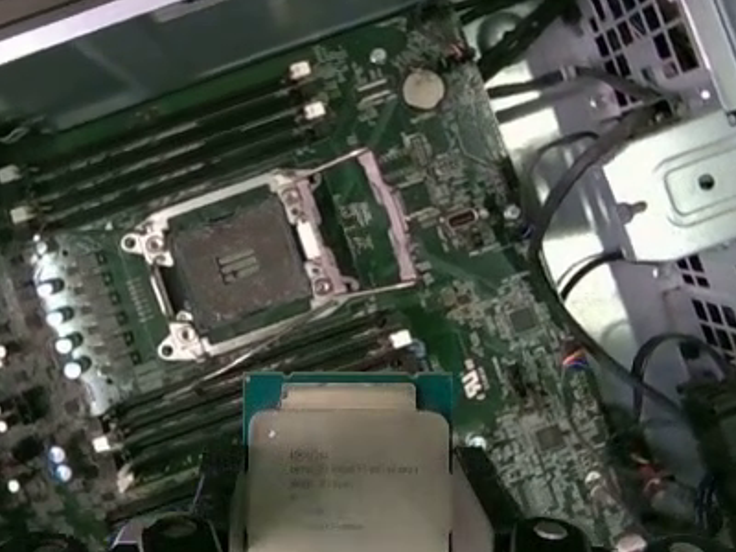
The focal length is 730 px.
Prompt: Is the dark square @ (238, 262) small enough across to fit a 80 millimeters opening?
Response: Yes.

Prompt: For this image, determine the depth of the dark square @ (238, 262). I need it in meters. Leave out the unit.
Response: 0.357

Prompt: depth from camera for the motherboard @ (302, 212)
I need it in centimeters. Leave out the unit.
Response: 35.5

